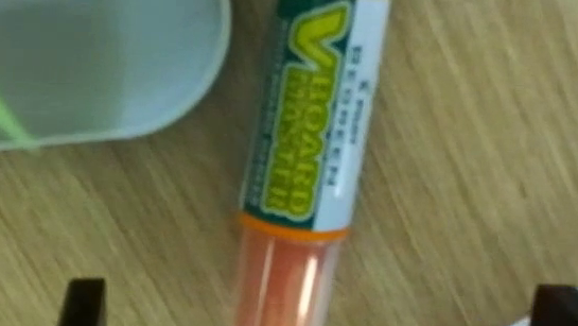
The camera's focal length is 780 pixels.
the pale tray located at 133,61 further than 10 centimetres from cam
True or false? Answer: True
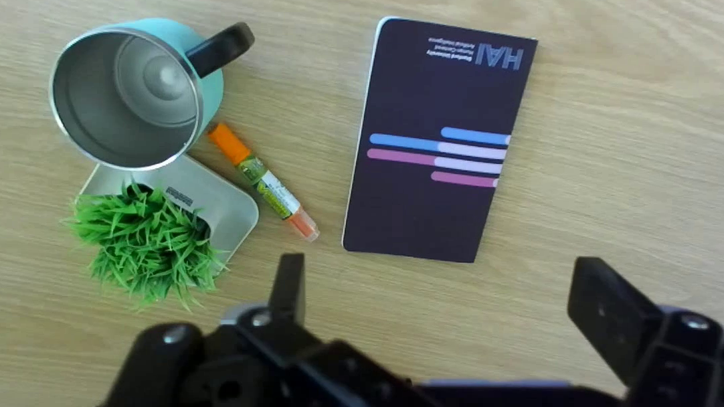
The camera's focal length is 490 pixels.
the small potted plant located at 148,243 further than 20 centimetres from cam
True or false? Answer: True
